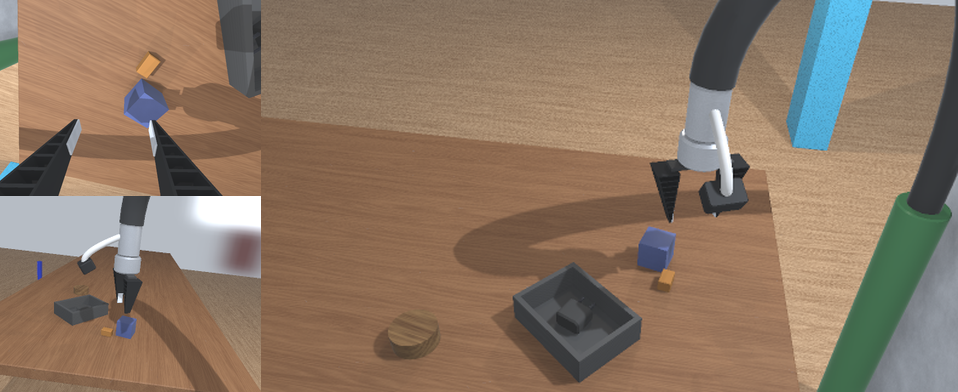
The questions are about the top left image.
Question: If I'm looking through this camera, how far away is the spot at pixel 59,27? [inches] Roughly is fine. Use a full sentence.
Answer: Seen from the camera, the spot at pixel 59,27 lies at a depth of 7 in.

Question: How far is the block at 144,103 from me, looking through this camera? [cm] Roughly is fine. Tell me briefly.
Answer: The block at 144,103 sits 18 cm from the camera.

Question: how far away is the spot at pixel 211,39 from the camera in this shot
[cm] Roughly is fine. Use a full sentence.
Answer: The range from the camera to the spot at pixel 211,39 is 18 cm.

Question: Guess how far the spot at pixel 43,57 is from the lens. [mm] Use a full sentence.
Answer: The range from the camera to the spot at pixel 43,57 is 187 mm.

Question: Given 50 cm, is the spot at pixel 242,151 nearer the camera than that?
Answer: yes

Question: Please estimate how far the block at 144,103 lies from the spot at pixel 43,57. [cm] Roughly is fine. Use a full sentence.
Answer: The direct distance between the block at 144,103 and the spot at pixel 43,57 works out to 16 cm.

